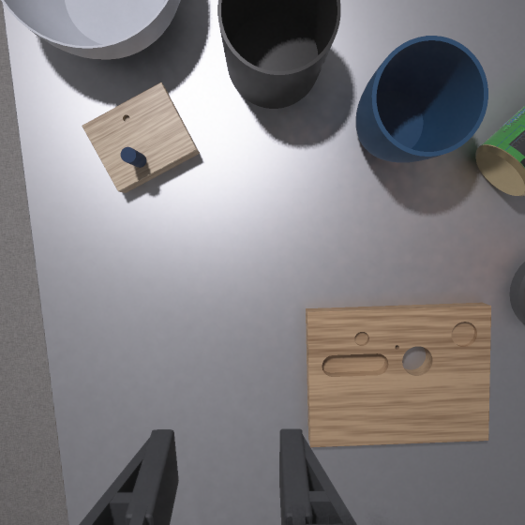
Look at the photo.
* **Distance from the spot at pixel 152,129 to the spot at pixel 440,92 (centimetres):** 27.7 centimetres
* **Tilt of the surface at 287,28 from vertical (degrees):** 90 deg
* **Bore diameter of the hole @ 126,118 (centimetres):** 0.7 centimetres
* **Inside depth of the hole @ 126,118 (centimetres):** 0.6 centimetres
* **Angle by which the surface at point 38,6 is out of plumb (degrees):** 27 deg
